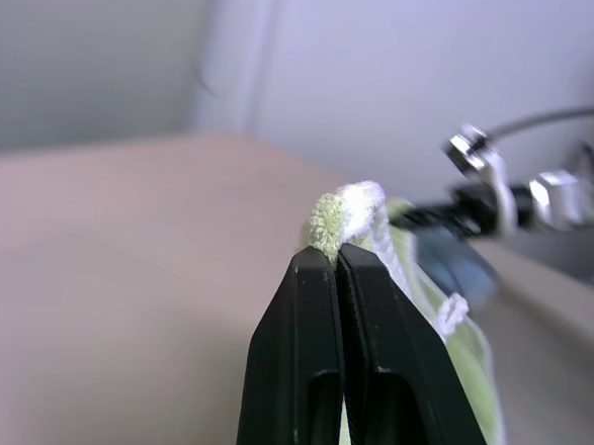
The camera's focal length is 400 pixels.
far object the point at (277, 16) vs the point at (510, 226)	the point at (277, 16)
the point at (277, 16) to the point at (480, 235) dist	79.7 cm
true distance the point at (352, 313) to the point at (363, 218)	3.9 cm
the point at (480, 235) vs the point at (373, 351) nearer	the point at (373, 351)
